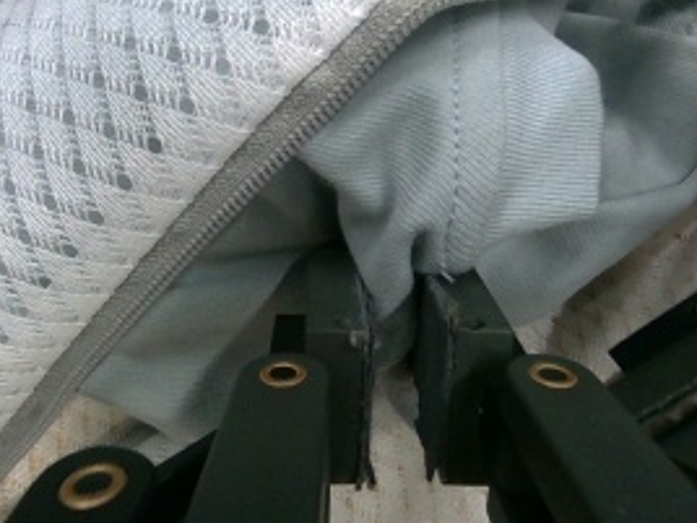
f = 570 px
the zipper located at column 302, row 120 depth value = 73 millimeters
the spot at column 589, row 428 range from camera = 60 millimeters
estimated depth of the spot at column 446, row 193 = 81 millimeters
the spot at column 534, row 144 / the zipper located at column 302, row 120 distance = 34 millimeters
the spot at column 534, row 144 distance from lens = 83 millimeters
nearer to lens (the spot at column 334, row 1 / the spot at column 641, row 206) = The spot at column 334, row 1
